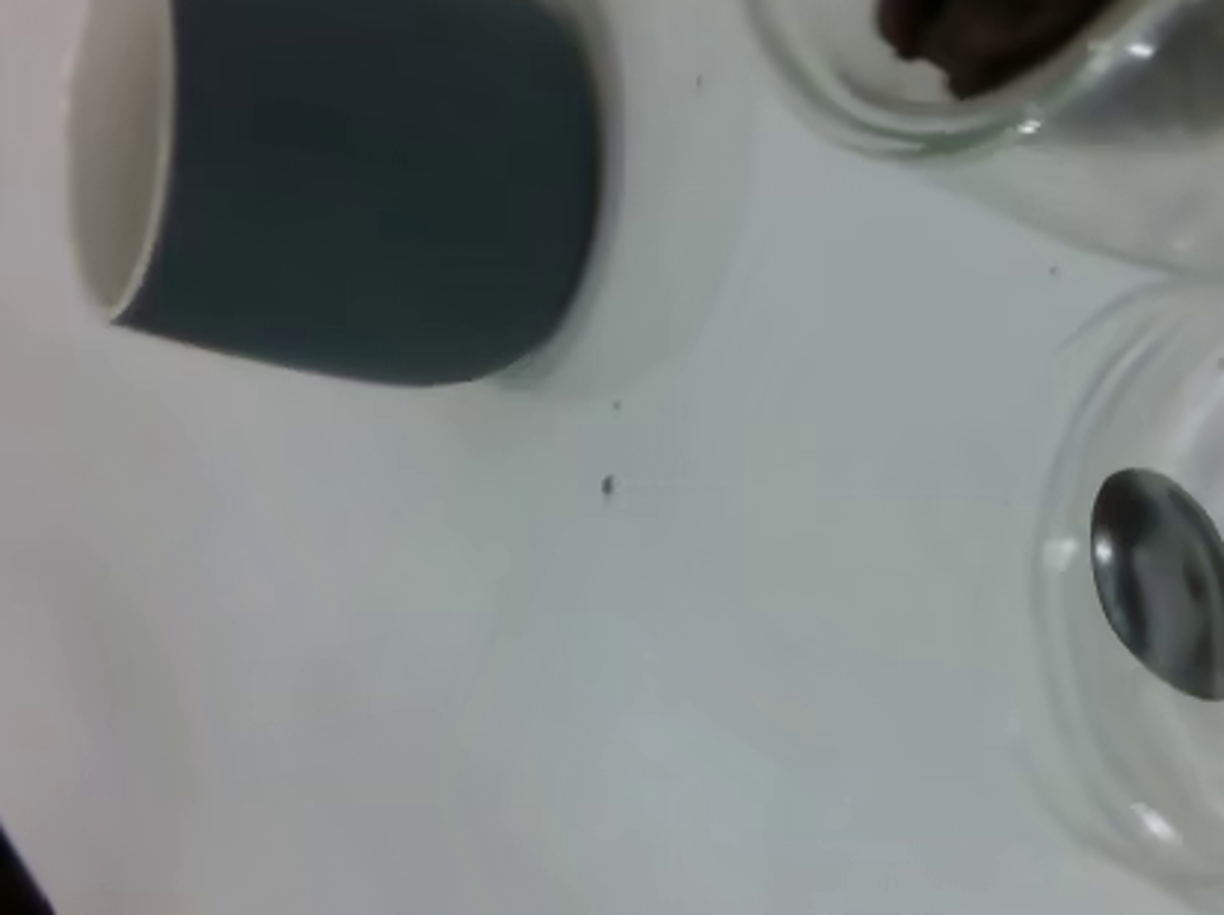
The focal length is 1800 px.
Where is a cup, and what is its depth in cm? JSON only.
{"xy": [333, 125], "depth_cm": 34.0}
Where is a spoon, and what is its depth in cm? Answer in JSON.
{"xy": [1163, 564], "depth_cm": 21.5}
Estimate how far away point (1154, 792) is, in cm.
25.7
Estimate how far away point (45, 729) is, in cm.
75.8
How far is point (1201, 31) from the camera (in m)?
0.167
